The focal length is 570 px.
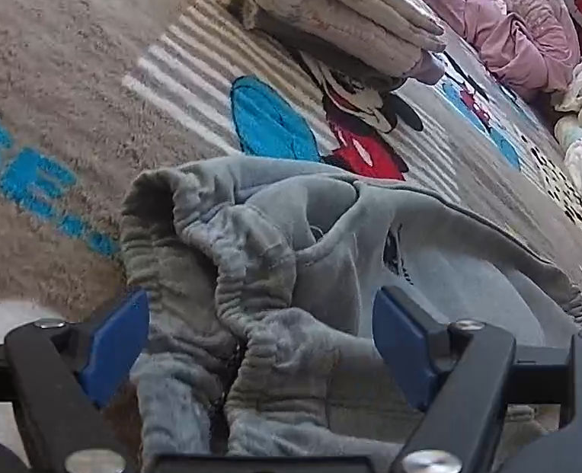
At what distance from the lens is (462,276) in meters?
0.38

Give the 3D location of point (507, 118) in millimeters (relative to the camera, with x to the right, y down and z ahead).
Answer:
(433, -225, 1051)

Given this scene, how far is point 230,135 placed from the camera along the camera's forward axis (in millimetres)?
302

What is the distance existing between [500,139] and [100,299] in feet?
2.58

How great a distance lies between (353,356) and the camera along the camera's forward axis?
0.679ft

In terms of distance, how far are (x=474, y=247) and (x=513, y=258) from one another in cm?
6.0

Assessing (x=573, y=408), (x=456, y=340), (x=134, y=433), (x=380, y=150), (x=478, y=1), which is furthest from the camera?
(x=478, y=1)

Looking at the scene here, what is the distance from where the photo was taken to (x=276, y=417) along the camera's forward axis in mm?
184

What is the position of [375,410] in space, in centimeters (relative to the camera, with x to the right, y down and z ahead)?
(3.2, 6.6, 20.5)

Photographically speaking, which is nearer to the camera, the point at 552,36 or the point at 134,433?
the point at 134,433

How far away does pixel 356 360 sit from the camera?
0.679ft

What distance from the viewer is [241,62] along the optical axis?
1.221 ft

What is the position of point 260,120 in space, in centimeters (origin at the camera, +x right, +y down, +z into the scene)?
(-1.8, -6.9, 33.5)

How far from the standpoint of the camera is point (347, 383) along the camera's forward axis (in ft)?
0.67

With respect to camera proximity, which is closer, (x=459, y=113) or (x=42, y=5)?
(x=42, y=5)

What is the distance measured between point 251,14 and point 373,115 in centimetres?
14.1

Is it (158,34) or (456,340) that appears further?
(158,34)

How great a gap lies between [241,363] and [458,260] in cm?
24.5

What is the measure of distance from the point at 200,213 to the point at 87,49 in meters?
0.12

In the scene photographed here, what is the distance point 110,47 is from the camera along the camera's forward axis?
274 mm

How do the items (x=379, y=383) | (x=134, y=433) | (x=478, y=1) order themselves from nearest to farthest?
(x=134, y=433), (x=379, y=383), (x=478, y=1)

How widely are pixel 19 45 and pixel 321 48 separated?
1.023 ft

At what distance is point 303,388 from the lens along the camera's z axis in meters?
0.19
